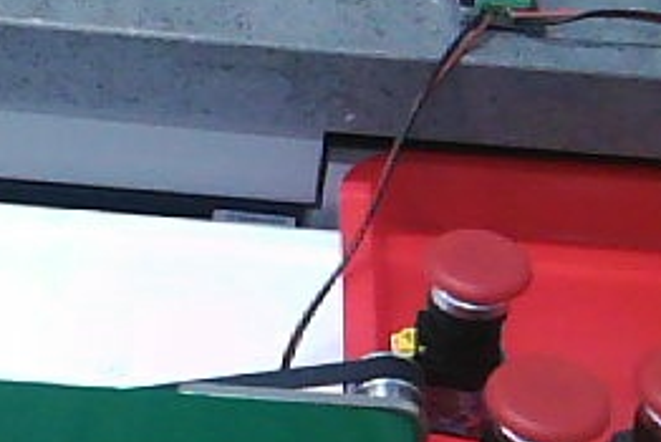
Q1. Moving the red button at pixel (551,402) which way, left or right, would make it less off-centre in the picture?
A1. Left.

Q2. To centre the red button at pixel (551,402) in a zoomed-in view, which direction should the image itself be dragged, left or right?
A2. Left.

